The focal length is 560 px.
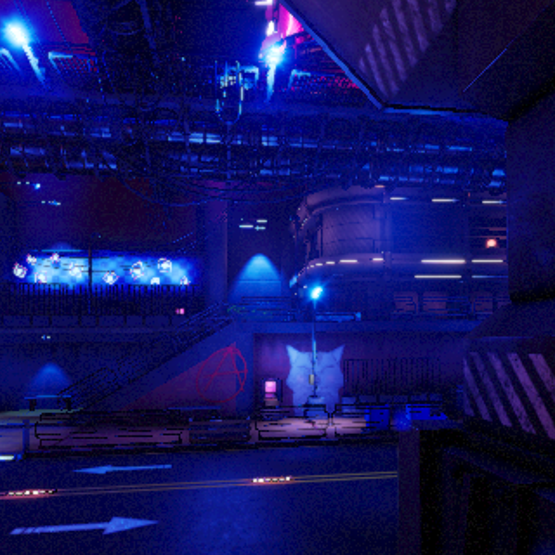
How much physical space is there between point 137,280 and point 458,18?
34.9 metres

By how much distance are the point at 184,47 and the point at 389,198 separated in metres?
13.8

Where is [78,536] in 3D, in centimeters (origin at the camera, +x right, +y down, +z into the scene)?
(-394, 522, 1092)

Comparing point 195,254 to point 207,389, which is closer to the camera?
point 207,389

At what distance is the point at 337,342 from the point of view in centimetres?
2715

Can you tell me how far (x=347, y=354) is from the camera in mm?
27120

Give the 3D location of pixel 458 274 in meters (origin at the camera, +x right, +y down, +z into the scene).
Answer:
(11.31, -0.05, 33.80)

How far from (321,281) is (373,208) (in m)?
5.48

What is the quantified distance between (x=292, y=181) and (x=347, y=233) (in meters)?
11.7

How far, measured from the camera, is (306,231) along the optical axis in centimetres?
4206

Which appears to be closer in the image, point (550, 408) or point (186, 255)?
point (550, 408)

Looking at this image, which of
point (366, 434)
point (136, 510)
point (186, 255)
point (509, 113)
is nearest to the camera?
point (509, 113)

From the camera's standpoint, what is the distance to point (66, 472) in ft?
54.8

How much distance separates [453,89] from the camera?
8.51 m

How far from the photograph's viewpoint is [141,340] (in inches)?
1269

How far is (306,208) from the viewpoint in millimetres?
37438

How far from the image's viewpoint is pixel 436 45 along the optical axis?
7.33 metres

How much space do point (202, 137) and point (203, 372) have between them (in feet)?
34.8

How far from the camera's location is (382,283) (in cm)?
3360

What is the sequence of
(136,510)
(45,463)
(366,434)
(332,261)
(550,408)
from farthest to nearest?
(332,261) > (366,434) > (45,463) > (136,510) > (550,408)

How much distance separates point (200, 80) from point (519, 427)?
17.7 metres

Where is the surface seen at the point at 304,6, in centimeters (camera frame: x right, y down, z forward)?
(45, -405, 889)

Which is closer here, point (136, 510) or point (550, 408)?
point (550, 408)
